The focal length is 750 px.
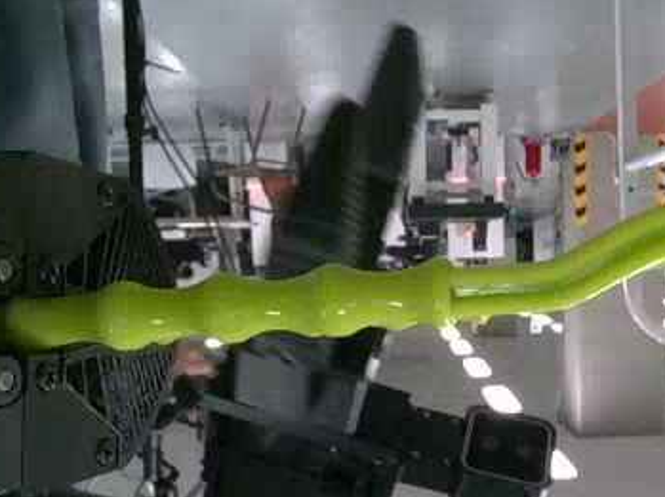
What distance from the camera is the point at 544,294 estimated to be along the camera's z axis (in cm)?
15.9

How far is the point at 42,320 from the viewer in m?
0.165

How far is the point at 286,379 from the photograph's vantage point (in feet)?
1.089

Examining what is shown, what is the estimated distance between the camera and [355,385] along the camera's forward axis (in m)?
0.326

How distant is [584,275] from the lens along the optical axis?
15.7 centimetres

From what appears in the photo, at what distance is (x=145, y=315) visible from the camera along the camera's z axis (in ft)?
0.523

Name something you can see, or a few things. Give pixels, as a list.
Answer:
- basket handle [338, 301]

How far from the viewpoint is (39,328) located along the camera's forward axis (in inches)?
6.50
